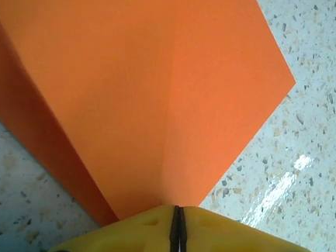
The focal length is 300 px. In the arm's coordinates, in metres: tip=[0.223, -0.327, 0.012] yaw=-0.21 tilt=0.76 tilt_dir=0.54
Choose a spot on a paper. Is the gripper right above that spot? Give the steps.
Paper: pixel (129, 56)
Going straight down, the gripper lands at: (172, 217)
Gap right in the image ≈ -0.018 m
Gap up in the image ≈ 0.048 m
Image right, in the arm's axes = (cos(yaw), sin(yaw)) = (cos(-0.21), sin(-0.21)) = (0.978, -0.208)
Image up, in the arm's axes = (-sin(yaw), cos(yaw)) = (0.208, 0.978)
Move = gap right × image right + gap up × image up = -0.018 × (0.978, -0.208) + 0.048 × (0.208, 0.978) = (-0.008, 0.051) m
Target = tip + move = (0.223, -0.327) + (-0.008, 0.051) = (0.215, -0.276) m
Distance to move = √((-0.008)² + 0.051²) = 0.052 m
Lined up (within 0.02 m)? 0.052 ≥ 0.02, so no
